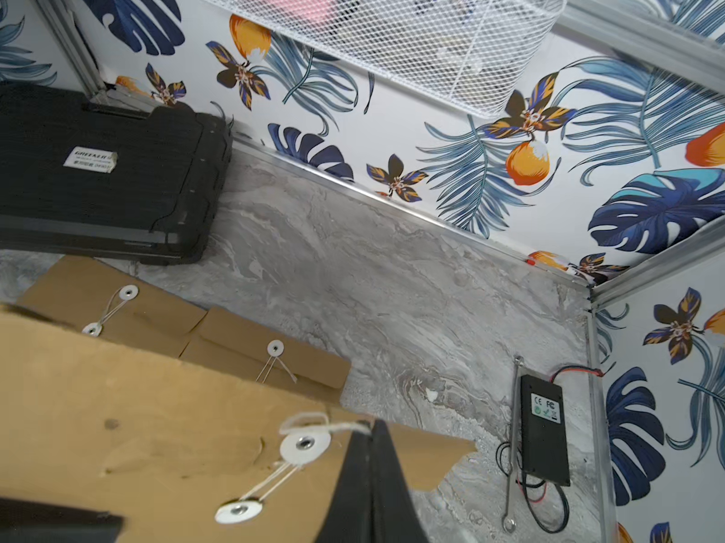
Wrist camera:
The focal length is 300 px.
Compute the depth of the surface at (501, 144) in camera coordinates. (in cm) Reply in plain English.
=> The surface at (501, 144) is at a depth of 51.2 centimeters.
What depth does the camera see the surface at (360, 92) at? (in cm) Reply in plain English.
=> The surface at (360, 92) appears at a camera distance of 52.8 centimeters.
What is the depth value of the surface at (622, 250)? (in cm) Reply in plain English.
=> The surface at (622, 250) is at a depth of 59.7 centimeters.
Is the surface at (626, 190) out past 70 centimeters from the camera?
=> no
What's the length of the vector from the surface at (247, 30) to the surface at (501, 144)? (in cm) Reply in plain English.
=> The surface at (247, 30) and the surface at (501, 144) sit about 46.6 centimeters from each other.
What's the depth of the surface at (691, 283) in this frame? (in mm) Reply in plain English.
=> Relative to the camera, the surface at (691, 283) sits at a depth of 476 millimeters.
